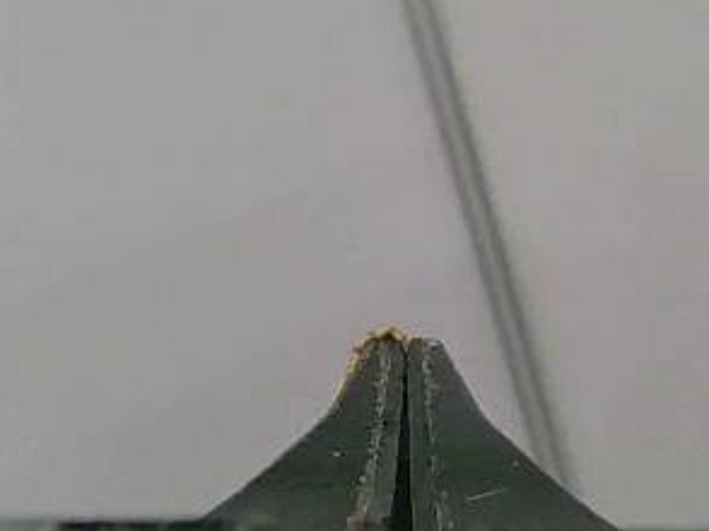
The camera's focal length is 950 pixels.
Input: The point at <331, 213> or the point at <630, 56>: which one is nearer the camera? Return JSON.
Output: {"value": "point at <630, 56>"}
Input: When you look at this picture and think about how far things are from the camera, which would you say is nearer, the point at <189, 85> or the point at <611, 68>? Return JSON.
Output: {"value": "point at <611, 68>"}
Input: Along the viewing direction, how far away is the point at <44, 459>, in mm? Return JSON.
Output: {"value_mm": 848}
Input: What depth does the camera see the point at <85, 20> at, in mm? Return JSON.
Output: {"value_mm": 853}
